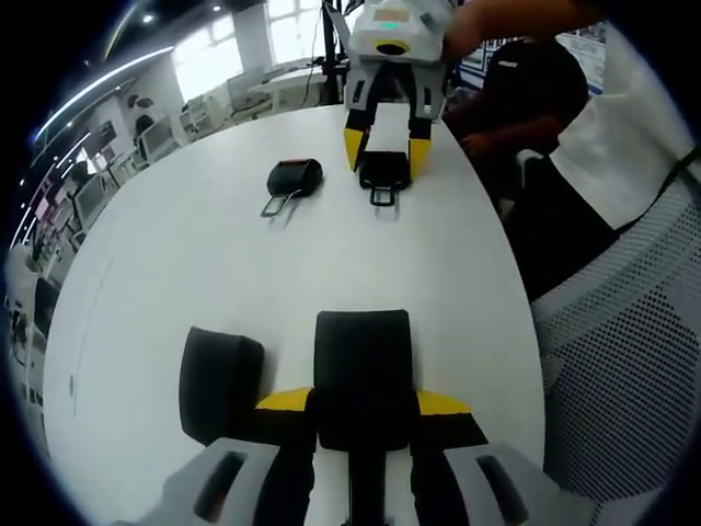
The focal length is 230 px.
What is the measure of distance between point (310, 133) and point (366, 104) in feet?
0.547

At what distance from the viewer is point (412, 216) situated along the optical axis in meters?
0.195

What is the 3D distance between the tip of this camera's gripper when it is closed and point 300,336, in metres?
0.053

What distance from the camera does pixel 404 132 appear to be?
0.986ft

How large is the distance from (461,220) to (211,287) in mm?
224

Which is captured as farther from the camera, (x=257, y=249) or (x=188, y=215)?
(x=188, y=215)

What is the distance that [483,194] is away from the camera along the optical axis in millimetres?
213

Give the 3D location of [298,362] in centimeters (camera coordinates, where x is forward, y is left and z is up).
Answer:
(13.3, 3.7, -5.0)

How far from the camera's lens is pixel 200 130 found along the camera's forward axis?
199.8 centimetres

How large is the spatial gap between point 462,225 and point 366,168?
111mm

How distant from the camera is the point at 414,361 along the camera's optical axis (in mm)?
131

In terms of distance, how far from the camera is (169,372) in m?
0.126

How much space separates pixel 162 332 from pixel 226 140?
0.416 metres

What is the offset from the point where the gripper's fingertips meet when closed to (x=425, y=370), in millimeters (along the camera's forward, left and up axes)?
(11, -36, 4)

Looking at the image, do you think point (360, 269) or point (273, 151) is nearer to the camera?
point (360, 269)

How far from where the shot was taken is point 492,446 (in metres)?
0.052

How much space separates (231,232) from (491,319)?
23.4 centimetres

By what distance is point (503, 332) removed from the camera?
135 mm

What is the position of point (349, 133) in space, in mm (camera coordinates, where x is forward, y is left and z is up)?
(205, 9, 150)

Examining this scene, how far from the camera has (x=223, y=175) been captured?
0.873 feet

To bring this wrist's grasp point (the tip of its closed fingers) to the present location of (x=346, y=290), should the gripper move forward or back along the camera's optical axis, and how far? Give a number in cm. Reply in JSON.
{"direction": "forward", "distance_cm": 4.3}

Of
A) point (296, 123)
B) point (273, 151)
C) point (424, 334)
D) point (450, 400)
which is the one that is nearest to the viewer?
point (450, 400)

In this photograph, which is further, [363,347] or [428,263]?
[428,263]

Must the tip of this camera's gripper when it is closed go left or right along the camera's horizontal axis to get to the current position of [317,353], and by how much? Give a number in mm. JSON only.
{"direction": "left", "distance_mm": 23}

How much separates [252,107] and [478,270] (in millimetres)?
2195

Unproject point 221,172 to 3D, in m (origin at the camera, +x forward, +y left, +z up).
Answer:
(0.274, 0.202, 0.158)

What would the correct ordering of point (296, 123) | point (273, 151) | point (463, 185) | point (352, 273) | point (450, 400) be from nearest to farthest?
point (450, 400)
point (352, 273)
point (463, 185)
point (273, 151)
point (296, 123)
